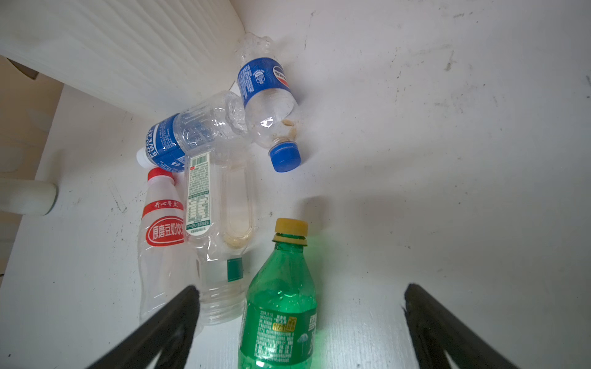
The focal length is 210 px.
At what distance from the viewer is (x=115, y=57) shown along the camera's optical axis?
0.21 m

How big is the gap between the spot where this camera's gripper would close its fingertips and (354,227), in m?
0.12

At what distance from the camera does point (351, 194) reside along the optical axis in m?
0.21

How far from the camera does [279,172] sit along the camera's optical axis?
8.99 inches

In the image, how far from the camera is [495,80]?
19.4 cm

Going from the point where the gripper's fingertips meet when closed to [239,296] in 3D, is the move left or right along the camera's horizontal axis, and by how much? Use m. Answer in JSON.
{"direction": "left", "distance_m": 0.061}

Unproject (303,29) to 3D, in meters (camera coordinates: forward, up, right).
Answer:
(0.298, 0.204, 0.004)

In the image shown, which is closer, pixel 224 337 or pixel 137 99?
pixel 224 337

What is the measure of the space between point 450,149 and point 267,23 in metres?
0.32

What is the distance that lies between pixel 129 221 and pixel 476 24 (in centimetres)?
51.6

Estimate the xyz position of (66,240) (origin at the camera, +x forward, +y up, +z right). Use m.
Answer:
(0.379, -0.101, -0.428)

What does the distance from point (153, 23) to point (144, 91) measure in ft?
0.24

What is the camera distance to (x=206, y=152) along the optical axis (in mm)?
229

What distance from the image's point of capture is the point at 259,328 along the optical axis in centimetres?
15.1

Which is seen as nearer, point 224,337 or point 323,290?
point 323,290

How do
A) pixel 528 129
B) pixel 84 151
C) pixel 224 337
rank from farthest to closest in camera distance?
pixel 84 151 → pixel 224 337 → pixel 528 129

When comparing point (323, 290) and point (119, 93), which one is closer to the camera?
point (323, 290)

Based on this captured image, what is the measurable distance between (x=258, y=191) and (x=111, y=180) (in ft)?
1.05

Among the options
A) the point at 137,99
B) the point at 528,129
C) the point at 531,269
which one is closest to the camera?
the point at 531,269

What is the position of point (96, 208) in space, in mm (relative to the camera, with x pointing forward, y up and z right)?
(372, -46, -367)

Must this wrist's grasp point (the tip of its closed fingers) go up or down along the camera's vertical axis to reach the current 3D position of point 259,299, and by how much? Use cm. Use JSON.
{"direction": "down", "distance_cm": 3.5}

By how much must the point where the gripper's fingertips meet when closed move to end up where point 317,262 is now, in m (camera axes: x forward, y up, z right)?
(0.111, -0.026, 0.017)

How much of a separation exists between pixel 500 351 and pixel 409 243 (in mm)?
85

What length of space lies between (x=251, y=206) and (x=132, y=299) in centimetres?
21.5

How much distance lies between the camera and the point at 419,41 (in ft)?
0.76

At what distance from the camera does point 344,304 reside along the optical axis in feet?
0.62

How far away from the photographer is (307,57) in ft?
0.92
